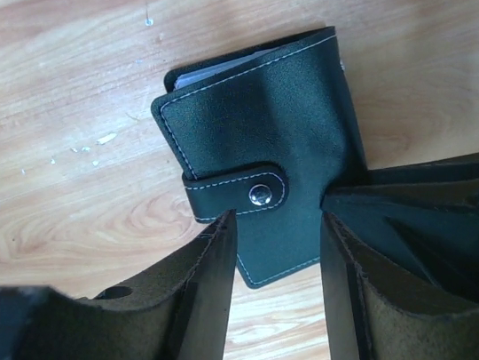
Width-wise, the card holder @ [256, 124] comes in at 78 mm.
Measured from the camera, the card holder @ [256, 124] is 156 mm away.
